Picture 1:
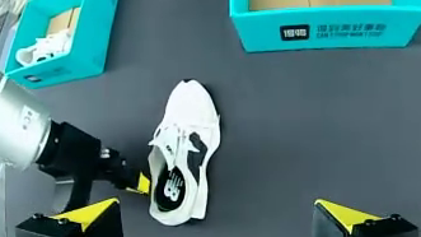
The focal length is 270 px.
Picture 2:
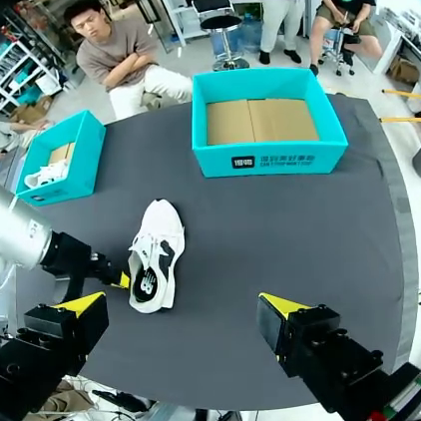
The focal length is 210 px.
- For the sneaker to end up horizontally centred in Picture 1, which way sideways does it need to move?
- Right.
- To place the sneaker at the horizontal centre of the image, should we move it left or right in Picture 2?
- Right.
